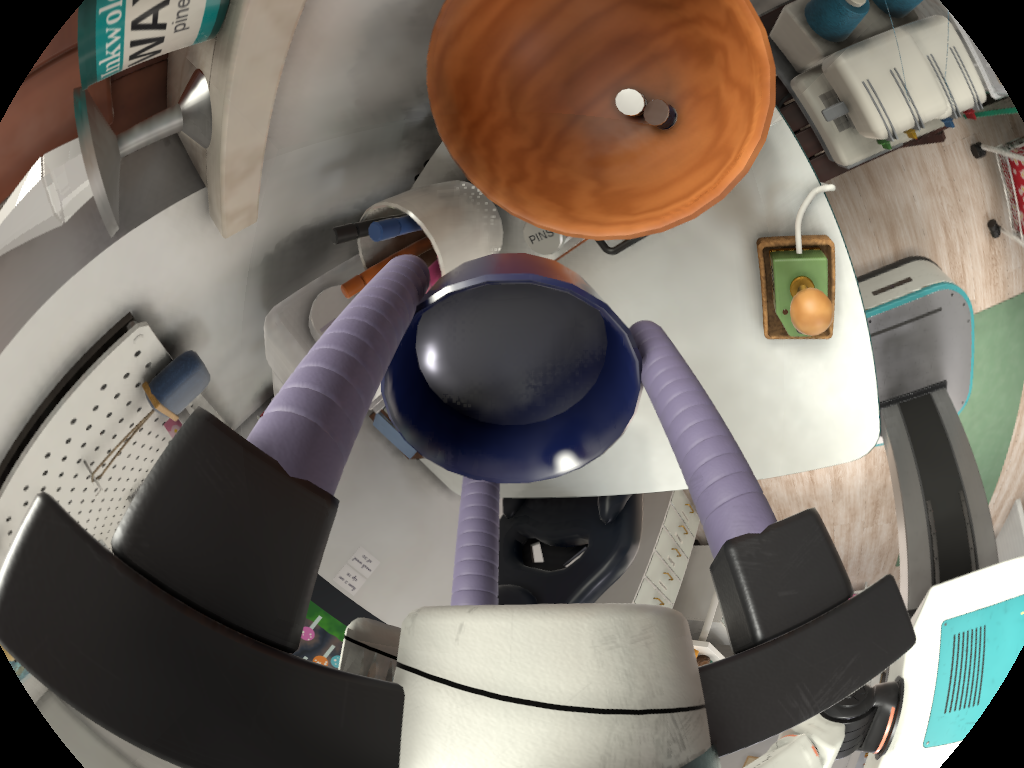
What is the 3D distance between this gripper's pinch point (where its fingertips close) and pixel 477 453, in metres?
0.05

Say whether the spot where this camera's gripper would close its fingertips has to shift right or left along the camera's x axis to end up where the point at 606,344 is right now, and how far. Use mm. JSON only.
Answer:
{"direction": "right", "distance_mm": 39}

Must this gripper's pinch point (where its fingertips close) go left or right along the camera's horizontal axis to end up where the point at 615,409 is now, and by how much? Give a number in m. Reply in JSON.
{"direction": "right", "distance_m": 0.040}

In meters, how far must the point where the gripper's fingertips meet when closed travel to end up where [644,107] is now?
0.20

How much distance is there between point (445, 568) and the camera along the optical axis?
3.493 feet

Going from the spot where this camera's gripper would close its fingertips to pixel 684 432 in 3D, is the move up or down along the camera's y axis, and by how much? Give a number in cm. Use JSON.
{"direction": "down", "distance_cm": 2.4}

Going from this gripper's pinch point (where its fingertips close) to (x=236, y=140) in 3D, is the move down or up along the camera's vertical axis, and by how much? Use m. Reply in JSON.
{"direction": "up", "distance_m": 0.133}

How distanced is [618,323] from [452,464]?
0.285 ft

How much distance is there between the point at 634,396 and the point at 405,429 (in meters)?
0.09

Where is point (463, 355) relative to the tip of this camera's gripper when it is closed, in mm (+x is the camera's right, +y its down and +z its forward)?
(-22, -1, 9)

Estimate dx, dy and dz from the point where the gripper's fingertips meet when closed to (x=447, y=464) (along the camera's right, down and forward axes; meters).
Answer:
(-0.027, 0.044, -0.002)

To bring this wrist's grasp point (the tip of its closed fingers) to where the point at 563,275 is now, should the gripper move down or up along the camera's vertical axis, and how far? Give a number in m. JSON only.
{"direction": "up", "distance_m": 0.021}

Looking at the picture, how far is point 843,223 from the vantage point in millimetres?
584

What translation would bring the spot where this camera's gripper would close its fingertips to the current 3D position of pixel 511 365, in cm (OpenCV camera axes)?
(-0.1, 0.3, 1.3)

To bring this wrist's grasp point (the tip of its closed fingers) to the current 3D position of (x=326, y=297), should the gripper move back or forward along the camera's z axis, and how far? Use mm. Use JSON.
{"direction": "forward", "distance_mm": 160}

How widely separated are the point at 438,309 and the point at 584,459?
0.08 m

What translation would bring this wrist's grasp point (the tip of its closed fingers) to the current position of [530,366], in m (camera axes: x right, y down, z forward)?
(0.008, 0.003, 0.013)

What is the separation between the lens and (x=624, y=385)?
0.12 meters

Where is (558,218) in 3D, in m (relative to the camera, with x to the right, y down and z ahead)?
(0.028, -0.099, 0.189)

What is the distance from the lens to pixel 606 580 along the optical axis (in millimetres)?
607
